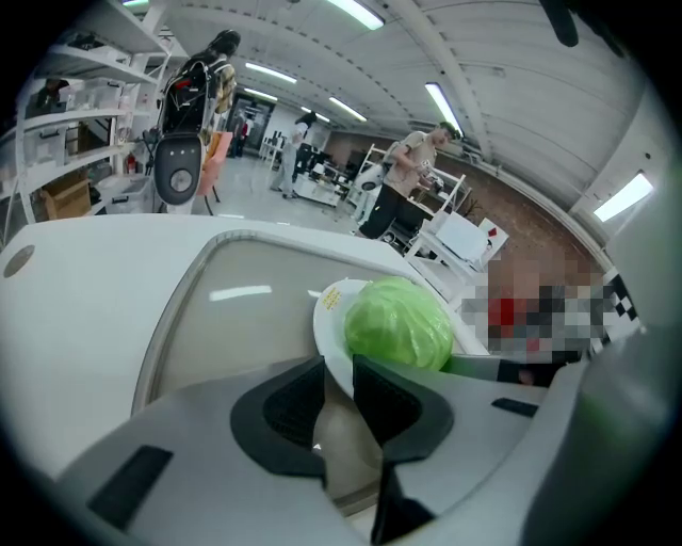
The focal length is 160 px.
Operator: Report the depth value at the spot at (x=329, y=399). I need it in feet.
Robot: 0.3
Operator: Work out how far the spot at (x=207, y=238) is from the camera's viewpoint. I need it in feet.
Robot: 0.5
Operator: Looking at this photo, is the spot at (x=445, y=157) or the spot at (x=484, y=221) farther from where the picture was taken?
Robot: spot at (x=445, y=157)
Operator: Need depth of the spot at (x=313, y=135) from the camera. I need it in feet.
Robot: 14.8
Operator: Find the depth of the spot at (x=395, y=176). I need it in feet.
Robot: 4.4
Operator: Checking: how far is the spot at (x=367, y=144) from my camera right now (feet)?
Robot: 13.8
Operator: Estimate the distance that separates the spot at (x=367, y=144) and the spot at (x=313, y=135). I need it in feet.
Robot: 6.2
